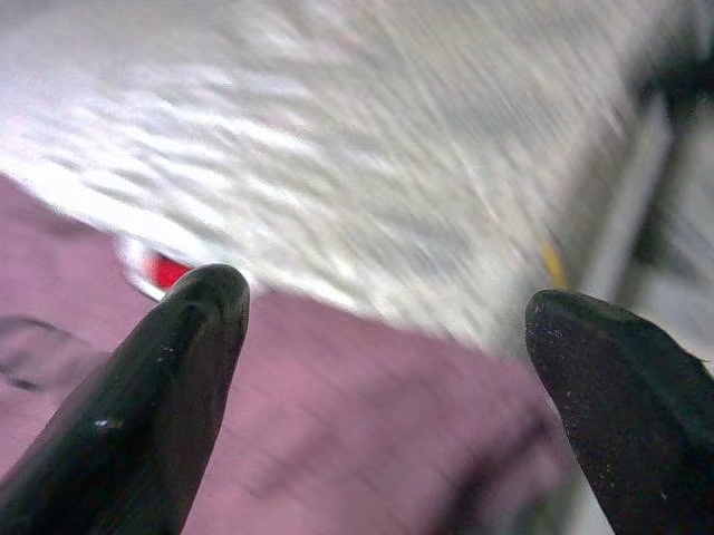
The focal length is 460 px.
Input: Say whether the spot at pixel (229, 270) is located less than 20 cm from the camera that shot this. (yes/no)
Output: yes
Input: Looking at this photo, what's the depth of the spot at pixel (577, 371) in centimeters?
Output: 8.3 cm, roughly.
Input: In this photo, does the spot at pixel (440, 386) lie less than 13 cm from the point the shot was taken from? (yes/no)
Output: no
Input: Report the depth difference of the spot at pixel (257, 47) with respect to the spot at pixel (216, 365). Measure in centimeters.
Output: Approximately 46.7 cm.
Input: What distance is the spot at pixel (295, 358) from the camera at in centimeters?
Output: Close to 22.6 cm.
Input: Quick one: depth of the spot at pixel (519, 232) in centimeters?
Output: Maybe 28.8 cm.
